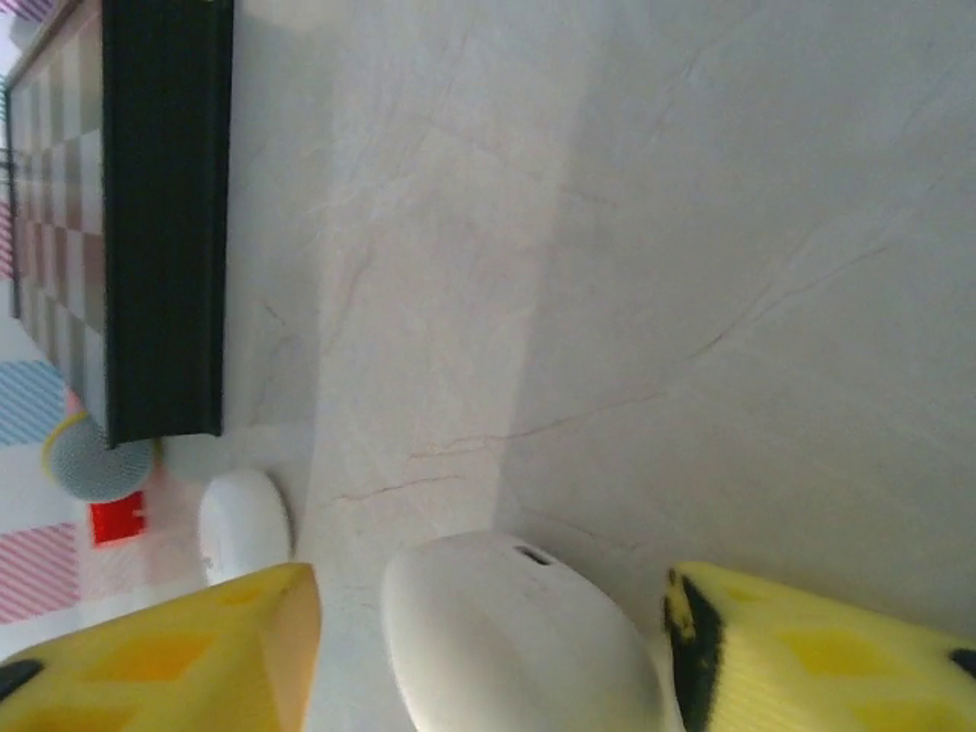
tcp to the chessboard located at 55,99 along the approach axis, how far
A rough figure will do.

25 centimeters

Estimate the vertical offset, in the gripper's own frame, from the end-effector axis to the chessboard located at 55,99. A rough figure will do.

up: 6 centimeters

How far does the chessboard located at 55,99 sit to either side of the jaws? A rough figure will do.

left: 21 centimeters

